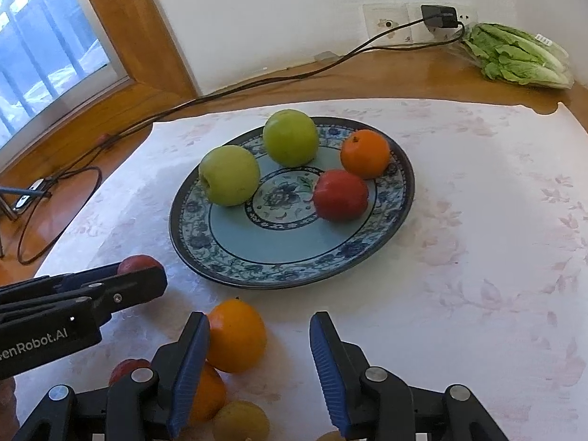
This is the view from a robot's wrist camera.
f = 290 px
**Question:** After a horizontal flip of the picture, which one should I tell a viewer is the rightmost, the apple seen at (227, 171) or the red fruit seen at (340, 193)?
**Answer:** the apple

**Question:** In a depth map coloured red for near and blue for far, would the round orange fruit seen at (238, 331) be bluer than the apple?
**Answer:** no

**Question:** Suppose the round orange fruit seen at (238, 331) and the apple traded spots. Would the round orange fruit seen at (238, 331) then be farther from the camera than the apple?
**Answer:** yes

**Question:** Which of the round orange fruit seen at (238, 331) or the apple sits with a smaller gap to the image's upper border?
**Answer:** the apple

**Question:** Using screen coordinates where y increases downward, is the dy needed to move a cursor from the apple to the round orange fruit seen at (238, 331) positive or negative?
**Answer:** positive

